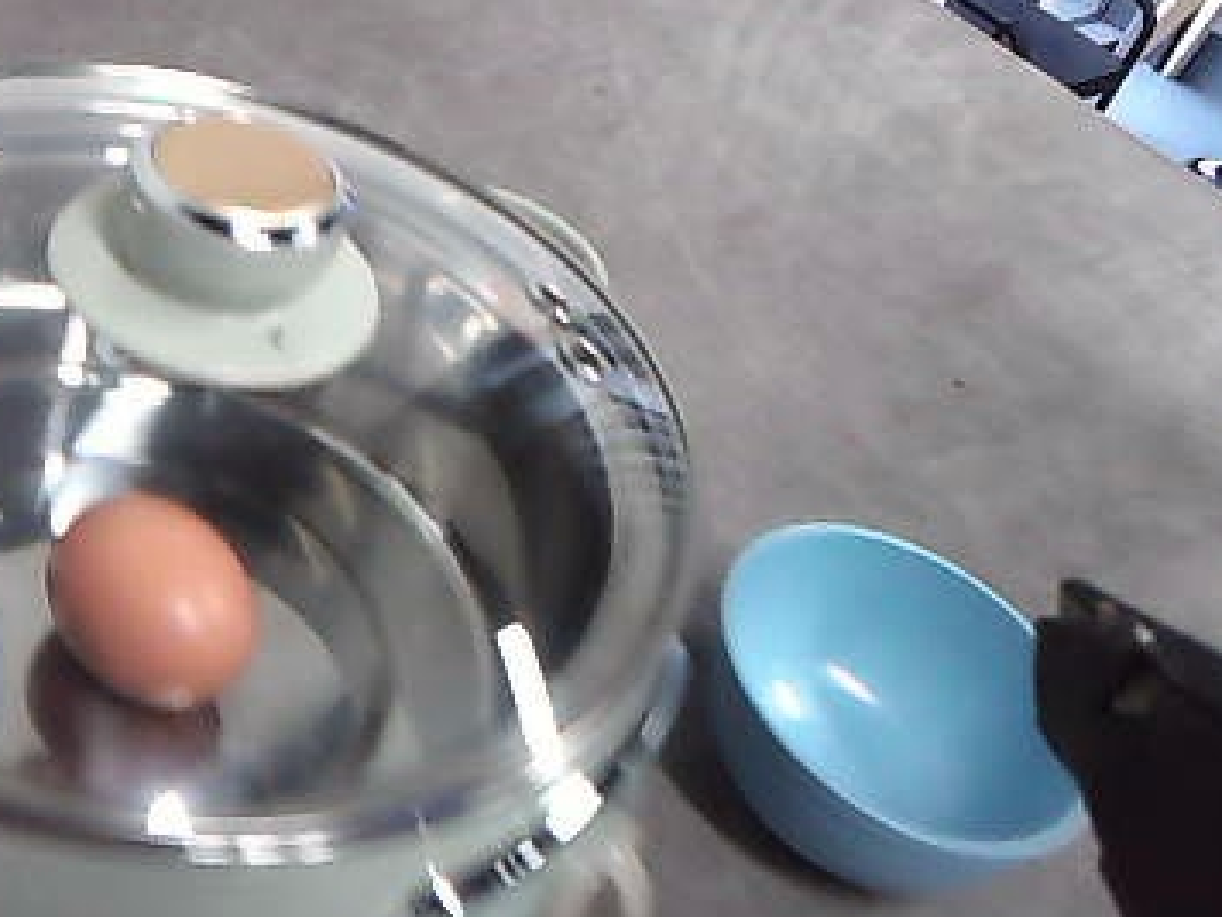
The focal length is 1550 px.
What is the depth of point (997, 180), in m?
0.874
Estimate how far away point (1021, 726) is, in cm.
48.0
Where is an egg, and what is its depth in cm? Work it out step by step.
Position in the image: (149, 592)
Opposite edges: (62, 538), (246, 676)
Size in pixels = √((246 − 62)² + (676 − 538)²) = 230 px
True size ≈ 5.5 cm
Depth = focal length × true size / size in pixels = 1550 × 5.5 / 230 = 37.1 cm
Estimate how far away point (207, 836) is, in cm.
26.7
